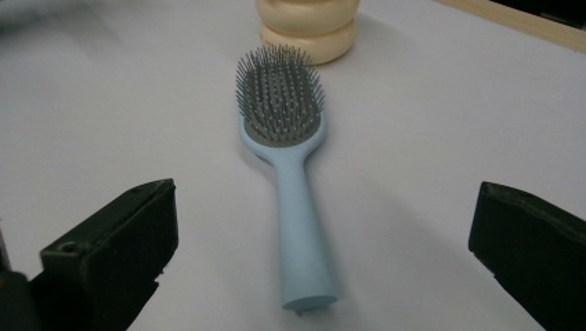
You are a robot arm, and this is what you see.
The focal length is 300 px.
> Am I right that the spot at <553, 35> is closer to the camera than the spot at <271, 276>, or not?
No
> Please report the distance between the lens and the spot at <437, 29>. Roughly is fine. Write numbers in words.
Fourteen inches
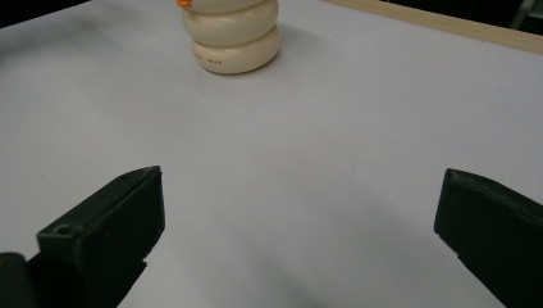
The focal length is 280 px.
> Am I right that the spot at <179, 44> is closer to the camera than the spot at <231, 67>, or not?
No
> Please report the distance between the lens and the spot at <327, 198>. Roughly is fine. Write numbers in words.
Eight inches
